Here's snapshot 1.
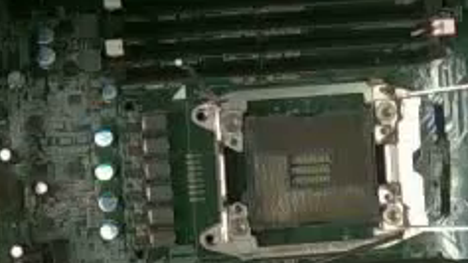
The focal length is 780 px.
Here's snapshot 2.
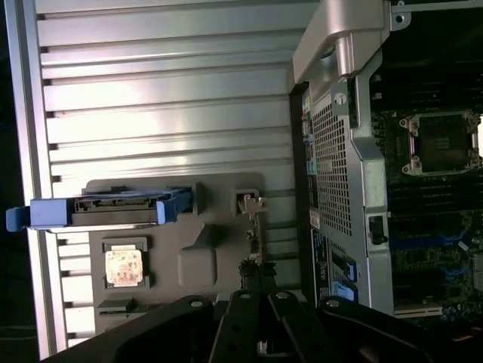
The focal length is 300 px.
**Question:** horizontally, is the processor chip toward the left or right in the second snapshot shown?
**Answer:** left

